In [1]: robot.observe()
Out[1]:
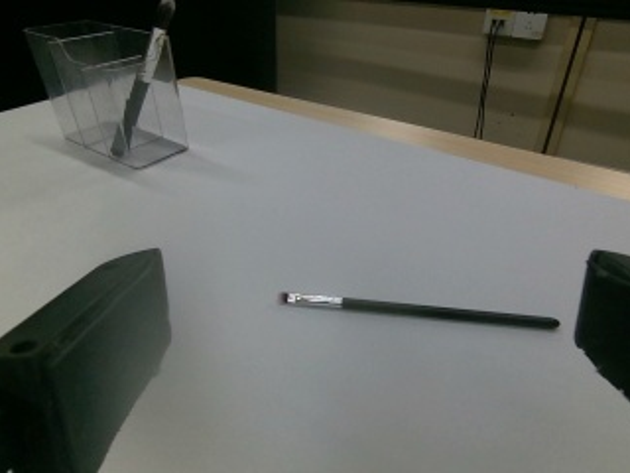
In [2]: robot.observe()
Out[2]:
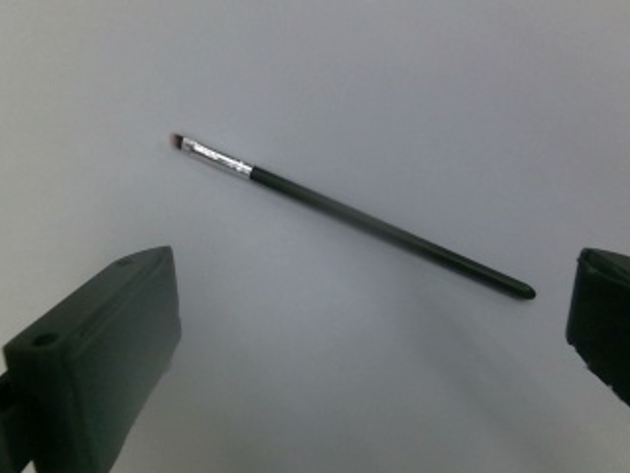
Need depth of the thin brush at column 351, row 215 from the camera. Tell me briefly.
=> Roughly 16.5 cm.
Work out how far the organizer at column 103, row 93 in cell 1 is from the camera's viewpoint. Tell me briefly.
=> 34.7 cm or so.
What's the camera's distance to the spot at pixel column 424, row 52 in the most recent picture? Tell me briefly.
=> Depth: 17.5 cm.
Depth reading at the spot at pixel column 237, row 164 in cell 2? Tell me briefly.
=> Looks like 17.1 cm.
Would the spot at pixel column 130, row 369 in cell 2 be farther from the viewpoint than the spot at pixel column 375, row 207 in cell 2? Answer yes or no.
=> no
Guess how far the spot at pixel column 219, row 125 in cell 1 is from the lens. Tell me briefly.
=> It's 45.8 cm away.
